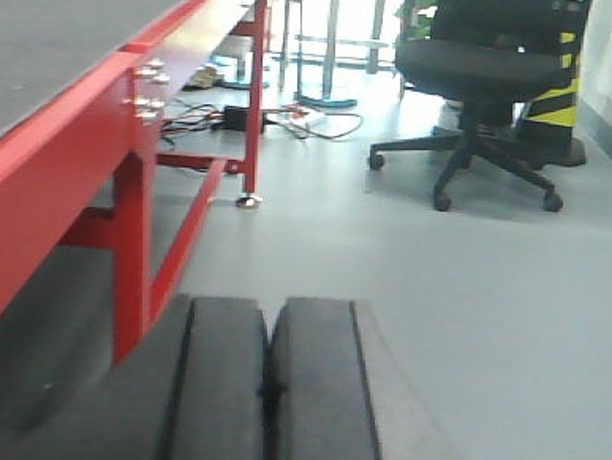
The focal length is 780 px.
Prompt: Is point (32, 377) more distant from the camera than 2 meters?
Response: No

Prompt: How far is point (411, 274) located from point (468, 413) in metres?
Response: 0.55 meters

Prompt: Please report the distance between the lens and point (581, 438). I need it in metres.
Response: 1.53 meters

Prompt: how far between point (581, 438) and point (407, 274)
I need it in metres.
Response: 0.64 meters

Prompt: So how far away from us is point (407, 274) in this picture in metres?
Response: 2.05 meters

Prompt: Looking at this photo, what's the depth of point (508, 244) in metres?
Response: 2.27 meters

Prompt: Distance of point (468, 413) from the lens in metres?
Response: 1.57 meters

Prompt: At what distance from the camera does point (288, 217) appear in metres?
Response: 2.32 meters

